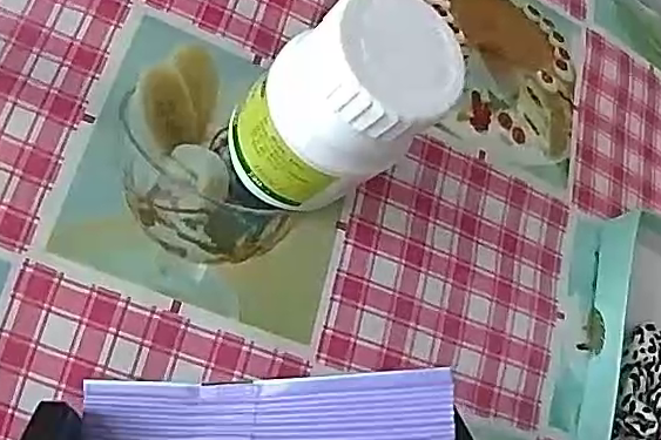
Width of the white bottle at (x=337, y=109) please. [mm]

54 mm.

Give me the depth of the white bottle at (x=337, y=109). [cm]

23 cm.

